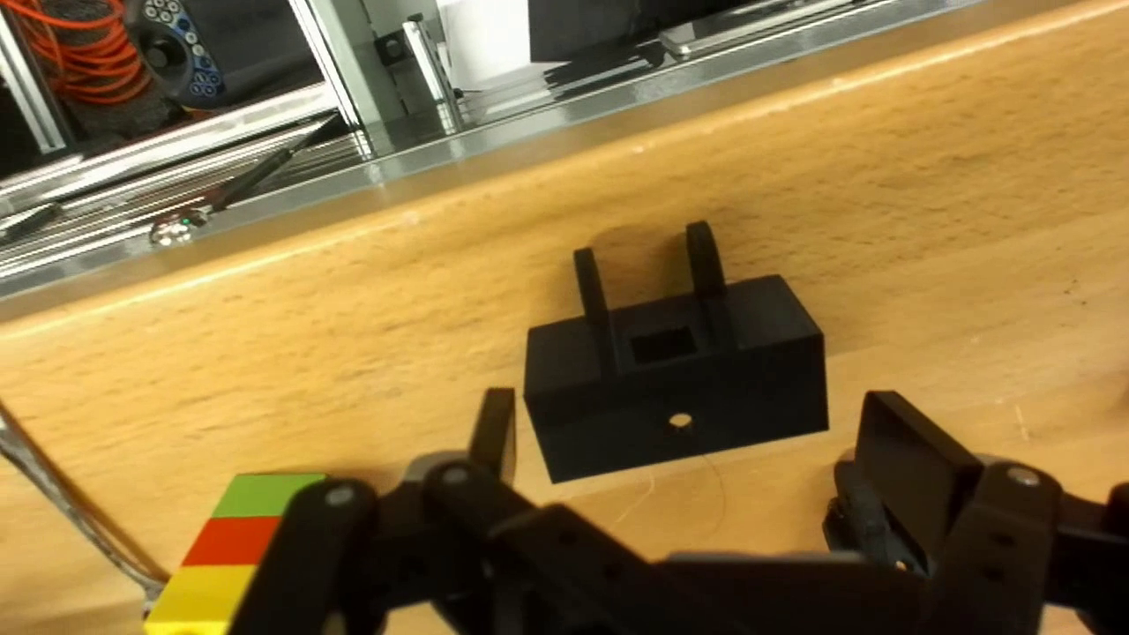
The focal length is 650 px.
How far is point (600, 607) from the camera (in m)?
0.078
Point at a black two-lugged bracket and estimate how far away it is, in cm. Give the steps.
Pixel: (676, 380)
Edges: (525, 373), (810, 316)
Apparent span = sqrt((810 - 525)^2 + (373 - 316)^2) = 291 px
Real span ≈ 7.2 cm
Depth = focal length * real span / apparent span = 650 * 7.2 / 291 = 16.1 cm
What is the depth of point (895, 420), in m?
0.144
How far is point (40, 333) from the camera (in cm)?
19.3
